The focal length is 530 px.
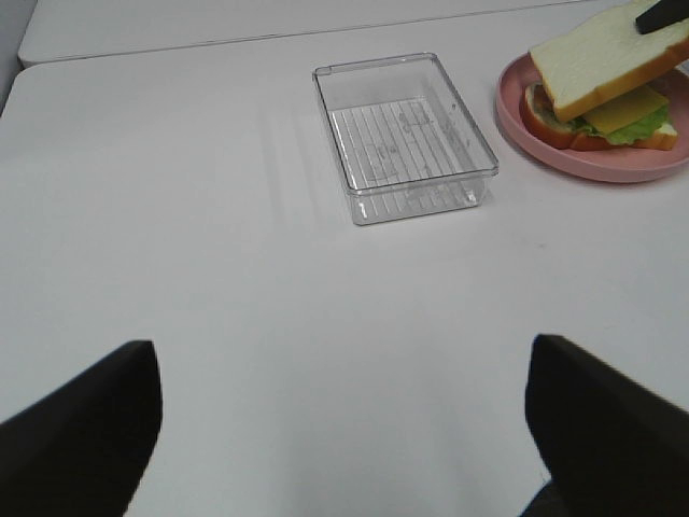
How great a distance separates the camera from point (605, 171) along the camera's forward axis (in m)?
0.49

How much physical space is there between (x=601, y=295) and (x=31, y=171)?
532mm

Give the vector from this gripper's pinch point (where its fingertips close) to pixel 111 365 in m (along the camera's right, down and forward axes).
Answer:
(-0.044, -0.007, -0.019)

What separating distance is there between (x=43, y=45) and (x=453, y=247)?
0.58 meters

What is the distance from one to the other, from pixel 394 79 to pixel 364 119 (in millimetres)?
54

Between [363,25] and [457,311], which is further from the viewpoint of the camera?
[363,25]

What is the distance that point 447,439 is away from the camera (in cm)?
35.1

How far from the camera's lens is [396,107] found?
59.0cm

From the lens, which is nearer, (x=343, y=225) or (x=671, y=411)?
(x=671, y=411)

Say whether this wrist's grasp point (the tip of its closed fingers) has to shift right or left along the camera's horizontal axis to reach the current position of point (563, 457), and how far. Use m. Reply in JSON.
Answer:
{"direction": "right", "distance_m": 0.043}

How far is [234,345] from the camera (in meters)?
0.40

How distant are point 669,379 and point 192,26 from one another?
0.66 meters

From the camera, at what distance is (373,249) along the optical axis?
0.46 metres

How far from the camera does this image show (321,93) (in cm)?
53.3

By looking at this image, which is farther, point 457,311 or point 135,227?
point 135,227

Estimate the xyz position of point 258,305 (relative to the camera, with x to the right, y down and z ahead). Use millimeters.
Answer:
(-66, 56, 422)

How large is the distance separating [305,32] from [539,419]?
66.1 centimetres

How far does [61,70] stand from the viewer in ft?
2.11

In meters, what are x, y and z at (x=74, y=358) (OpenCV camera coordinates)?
(-0.197, 0.091, 0.394)

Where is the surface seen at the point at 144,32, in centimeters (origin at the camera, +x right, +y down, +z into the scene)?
(-25.8, -26.3, 69.9)

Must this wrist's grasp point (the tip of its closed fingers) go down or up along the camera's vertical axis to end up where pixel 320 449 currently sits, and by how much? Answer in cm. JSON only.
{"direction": "down", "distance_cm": 10.8}

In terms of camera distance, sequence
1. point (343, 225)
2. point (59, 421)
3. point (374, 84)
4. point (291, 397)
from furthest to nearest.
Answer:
point (374, 84)
point (343, 225)
point (291, 397)
point (59, 421)

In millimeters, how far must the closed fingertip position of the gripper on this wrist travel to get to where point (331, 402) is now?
262

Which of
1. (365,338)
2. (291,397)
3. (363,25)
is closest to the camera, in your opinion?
(291,397)

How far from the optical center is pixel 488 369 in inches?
15.11

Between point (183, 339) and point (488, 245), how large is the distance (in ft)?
0.86

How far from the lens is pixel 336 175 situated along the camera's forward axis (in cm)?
52.1
